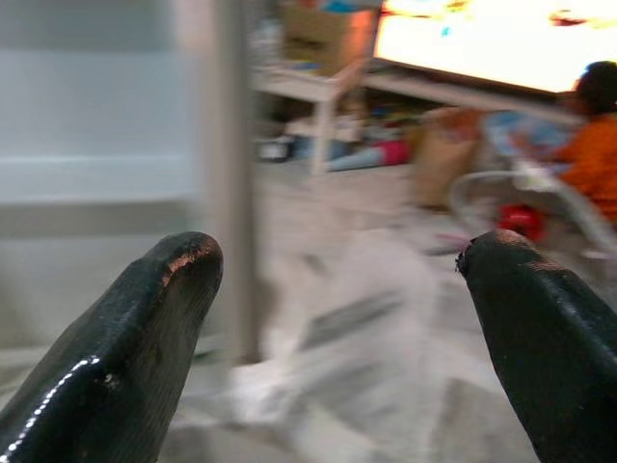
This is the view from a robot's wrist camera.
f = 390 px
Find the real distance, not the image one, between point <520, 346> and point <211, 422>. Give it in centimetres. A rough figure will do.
89 centimetres

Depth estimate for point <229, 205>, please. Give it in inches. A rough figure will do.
18 inches

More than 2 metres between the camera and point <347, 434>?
no

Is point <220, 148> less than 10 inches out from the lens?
no

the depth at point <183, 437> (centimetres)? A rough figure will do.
81 centimetres

